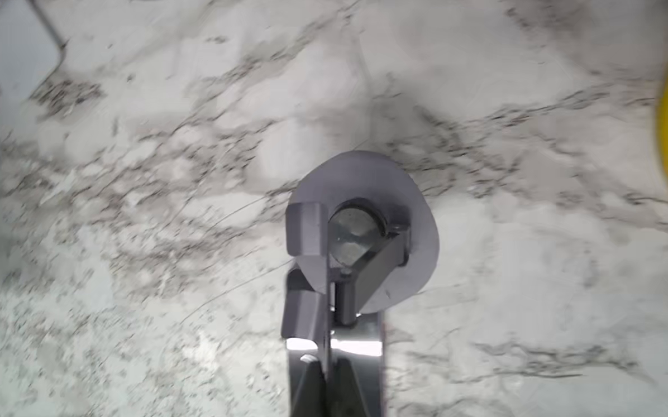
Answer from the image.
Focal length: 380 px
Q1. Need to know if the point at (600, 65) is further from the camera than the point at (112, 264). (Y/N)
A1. N.

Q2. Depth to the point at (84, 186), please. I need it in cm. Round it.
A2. Around 32 cm.

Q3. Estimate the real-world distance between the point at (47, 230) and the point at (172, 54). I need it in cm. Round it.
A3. Around 19 cm.

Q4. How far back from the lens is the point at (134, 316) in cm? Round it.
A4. Around 32 cm.

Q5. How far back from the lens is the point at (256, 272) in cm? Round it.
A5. Around 30 cm.

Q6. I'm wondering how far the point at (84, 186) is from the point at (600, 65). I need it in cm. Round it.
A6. Around 40 cm.

